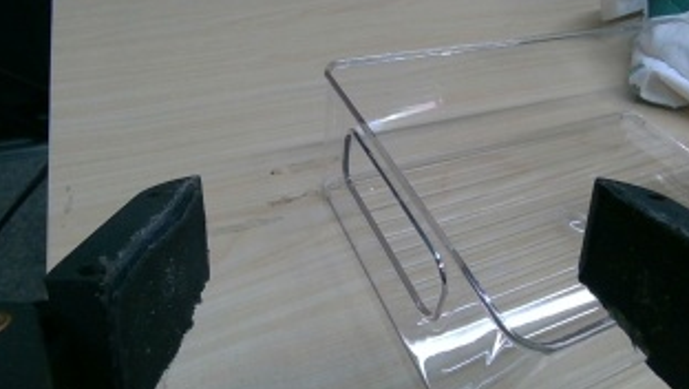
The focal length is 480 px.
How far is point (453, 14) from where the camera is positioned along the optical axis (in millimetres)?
477

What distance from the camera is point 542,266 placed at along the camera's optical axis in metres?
0.255

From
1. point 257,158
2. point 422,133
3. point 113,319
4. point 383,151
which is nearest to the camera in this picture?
point 113,319

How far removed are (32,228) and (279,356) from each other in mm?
1147

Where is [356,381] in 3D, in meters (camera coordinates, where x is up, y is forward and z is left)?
(-0.079, 0.207, -0.005)

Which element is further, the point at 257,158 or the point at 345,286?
the point at 257,158

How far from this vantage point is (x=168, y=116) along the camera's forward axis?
0.329 m

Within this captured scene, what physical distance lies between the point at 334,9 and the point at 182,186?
16.32 inches

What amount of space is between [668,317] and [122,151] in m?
0.299

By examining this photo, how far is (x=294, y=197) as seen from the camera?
0.924 feet

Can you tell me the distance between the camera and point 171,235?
3.19 inches

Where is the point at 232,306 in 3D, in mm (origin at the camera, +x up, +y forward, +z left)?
(-52, 229, 52)

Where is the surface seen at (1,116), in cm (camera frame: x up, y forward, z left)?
(20.0, 121.8, 87.2)

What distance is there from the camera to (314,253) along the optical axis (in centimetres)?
25.4

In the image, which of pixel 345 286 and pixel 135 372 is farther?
pixel 345 286

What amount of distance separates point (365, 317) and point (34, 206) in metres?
1.207

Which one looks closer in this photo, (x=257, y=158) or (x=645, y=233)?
(x=645, y=233)

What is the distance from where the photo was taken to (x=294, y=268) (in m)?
0.247

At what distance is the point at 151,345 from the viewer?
0.076 meters

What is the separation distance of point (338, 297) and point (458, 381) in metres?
0.066

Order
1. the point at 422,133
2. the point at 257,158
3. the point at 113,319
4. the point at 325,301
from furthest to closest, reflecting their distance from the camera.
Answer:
the point at 422,133
the point at 257,158
the point at 325,301
the point at 113,319

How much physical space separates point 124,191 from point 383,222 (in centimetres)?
14.9

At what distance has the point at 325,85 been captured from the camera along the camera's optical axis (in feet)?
1.208
